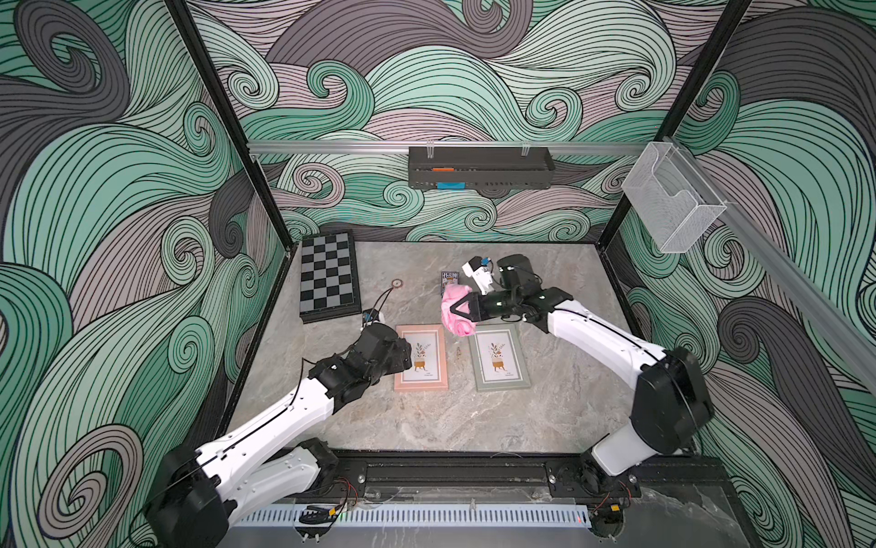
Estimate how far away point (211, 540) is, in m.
0.421
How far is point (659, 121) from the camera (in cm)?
93.8
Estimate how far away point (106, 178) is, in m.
0.573
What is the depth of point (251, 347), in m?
1.023
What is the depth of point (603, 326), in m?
0.538
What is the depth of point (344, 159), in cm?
102.2
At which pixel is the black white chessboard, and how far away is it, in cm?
(329, 284), 106.6 cm
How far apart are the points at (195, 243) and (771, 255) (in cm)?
122.9
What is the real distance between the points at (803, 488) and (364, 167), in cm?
123.3
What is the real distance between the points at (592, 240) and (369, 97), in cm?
94.3
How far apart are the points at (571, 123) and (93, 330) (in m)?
1.152
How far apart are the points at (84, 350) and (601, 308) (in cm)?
122.3
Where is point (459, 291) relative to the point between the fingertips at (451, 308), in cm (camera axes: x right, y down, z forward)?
1.7, -4.4, -2.3
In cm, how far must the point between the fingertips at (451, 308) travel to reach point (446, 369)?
19.6
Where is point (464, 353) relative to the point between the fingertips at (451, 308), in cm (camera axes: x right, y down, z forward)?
4.6, 14.5, 13.6
